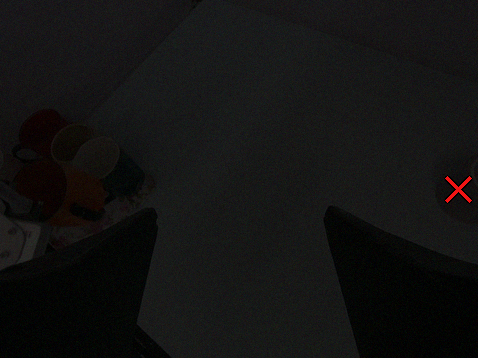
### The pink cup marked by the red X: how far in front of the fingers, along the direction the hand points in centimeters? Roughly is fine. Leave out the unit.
17

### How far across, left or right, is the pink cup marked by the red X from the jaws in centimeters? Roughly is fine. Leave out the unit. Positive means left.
-31

